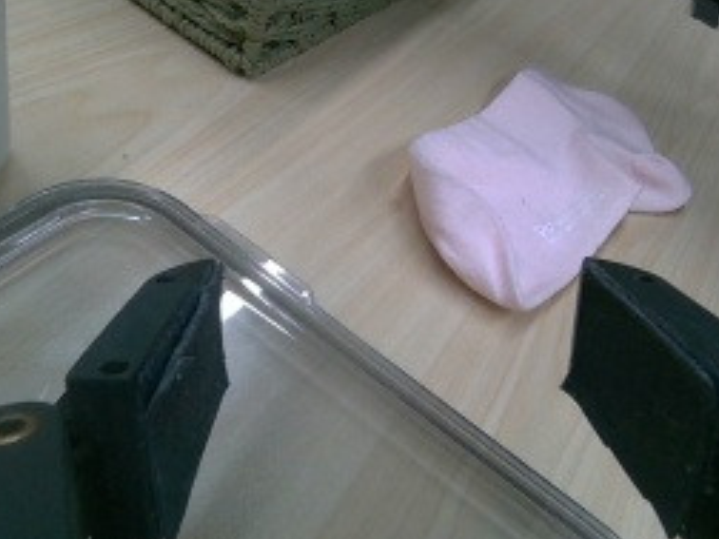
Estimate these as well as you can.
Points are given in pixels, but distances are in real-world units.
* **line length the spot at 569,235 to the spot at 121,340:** 20.3 cm
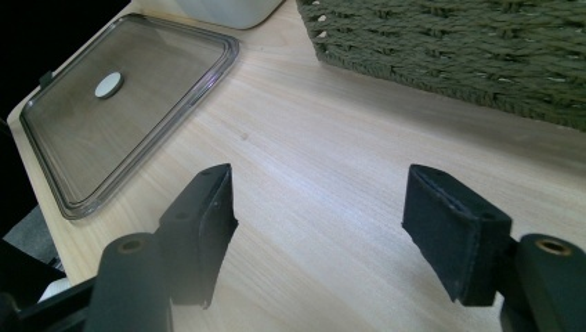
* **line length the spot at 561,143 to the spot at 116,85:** 36.7 cm
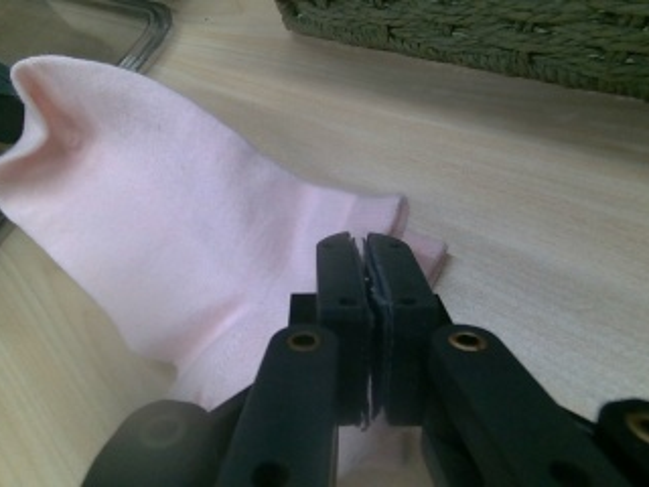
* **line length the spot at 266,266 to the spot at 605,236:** 9.6 cm
